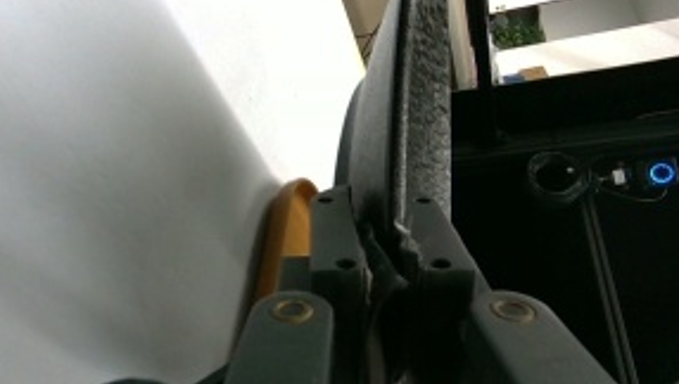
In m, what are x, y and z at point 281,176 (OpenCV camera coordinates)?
(-0.035, -0.009, 0.306)

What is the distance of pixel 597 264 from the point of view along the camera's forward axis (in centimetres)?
123.9

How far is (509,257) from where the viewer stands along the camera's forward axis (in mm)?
1292

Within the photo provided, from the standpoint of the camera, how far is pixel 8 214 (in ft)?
0.415

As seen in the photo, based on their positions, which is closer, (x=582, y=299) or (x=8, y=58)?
(x=8, y=58)

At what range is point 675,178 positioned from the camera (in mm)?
1228

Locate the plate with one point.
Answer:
[414, 88]

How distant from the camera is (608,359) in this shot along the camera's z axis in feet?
3.930

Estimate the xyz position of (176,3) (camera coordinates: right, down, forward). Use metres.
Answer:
(-0.068, -0.079, 0.214)

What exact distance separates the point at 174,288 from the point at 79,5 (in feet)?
0.331

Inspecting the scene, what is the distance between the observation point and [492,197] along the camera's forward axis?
1.319 metres

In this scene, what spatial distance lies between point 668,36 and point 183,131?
2.707m

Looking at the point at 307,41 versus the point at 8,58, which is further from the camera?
the point at 307,41

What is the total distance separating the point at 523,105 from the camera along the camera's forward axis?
1311mm

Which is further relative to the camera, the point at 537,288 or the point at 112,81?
the point at 537,288

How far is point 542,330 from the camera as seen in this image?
67mm

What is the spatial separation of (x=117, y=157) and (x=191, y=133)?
0.160 ft

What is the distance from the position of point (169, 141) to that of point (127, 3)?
0.051m
